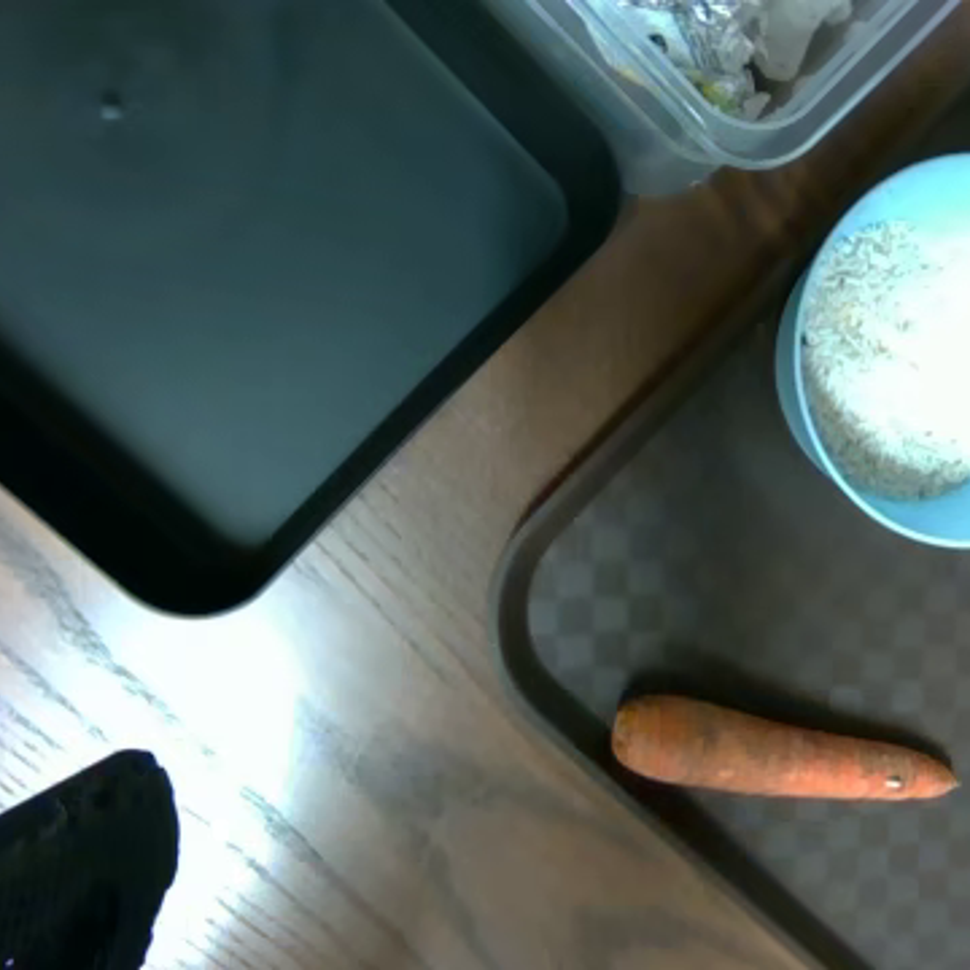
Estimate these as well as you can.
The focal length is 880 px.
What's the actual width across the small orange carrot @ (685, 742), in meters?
Probably around 0.023 m.
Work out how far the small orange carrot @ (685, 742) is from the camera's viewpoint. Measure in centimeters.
The small orange carrot @ (685, 742) sits about 28.1 cm away.
